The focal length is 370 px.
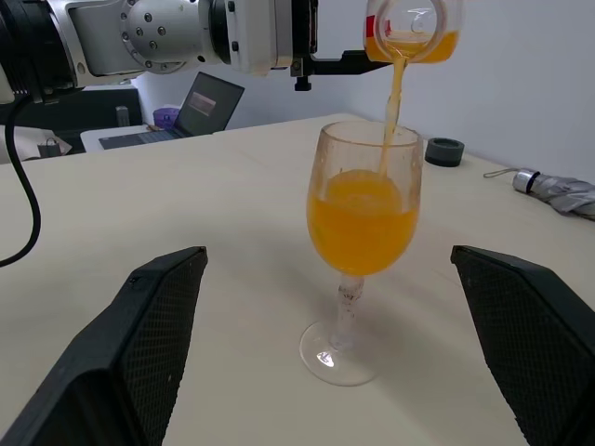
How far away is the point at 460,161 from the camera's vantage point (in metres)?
0.674

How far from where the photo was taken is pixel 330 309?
0.332 metres

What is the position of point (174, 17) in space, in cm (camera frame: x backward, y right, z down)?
(-26.2, -8.5, -14.9)

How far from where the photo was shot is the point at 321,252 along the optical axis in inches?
9.51

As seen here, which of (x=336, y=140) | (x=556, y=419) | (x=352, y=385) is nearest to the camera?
(x=556, y=419)

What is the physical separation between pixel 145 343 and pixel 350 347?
0.821 ft

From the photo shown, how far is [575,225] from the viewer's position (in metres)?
0.489

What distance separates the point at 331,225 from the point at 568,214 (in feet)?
1.551

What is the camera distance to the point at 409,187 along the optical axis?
0.704ft

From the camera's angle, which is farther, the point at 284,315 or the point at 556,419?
the point at 284,315

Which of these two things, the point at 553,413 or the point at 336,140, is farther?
the point at 336,140

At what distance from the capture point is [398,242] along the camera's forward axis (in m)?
0.224

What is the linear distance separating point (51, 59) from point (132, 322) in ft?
0.909

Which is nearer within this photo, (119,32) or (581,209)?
(119,32)

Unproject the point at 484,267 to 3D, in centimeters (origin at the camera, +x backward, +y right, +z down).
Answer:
(-8.8, 4.7, 1.1)

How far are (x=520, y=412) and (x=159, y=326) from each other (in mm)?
74

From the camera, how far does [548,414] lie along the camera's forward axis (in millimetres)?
65

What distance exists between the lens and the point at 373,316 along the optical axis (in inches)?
12.85

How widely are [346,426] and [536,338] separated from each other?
20.3 cm

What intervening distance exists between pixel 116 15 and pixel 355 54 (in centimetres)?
17.7

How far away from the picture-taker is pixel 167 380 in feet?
0.238

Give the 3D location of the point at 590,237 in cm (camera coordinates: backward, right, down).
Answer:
(-46.1, 38.1, 1.9)

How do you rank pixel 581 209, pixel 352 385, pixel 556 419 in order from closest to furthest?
pixel 556 419 < pixel 352 385 < pixel 581 209
